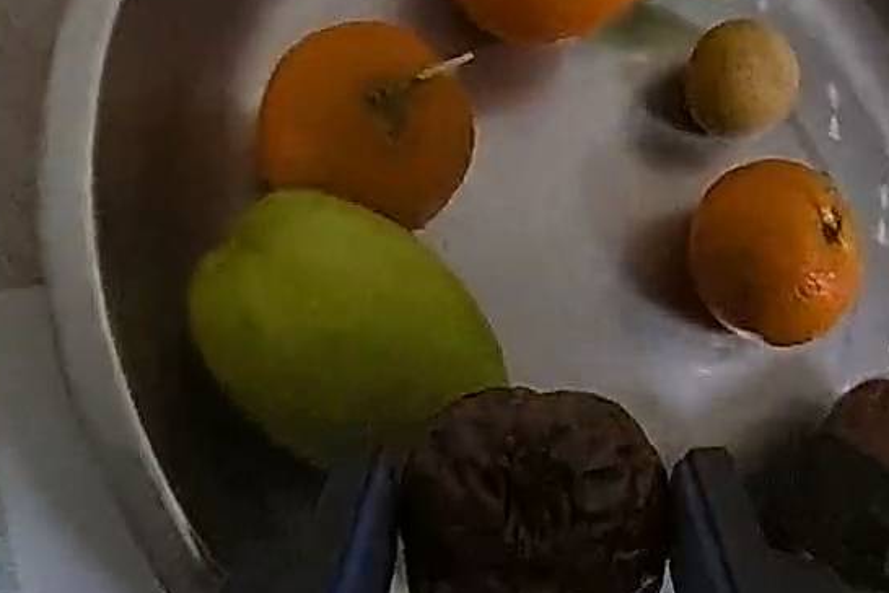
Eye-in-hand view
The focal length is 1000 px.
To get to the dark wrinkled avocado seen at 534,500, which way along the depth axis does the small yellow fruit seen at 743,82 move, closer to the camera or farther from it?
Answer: Closer
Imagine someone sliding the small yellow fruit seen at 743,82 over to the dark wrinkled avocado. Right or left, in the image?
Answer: Left
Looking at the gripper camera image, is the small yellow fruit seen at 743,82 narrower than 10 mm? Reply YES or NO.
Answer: NO
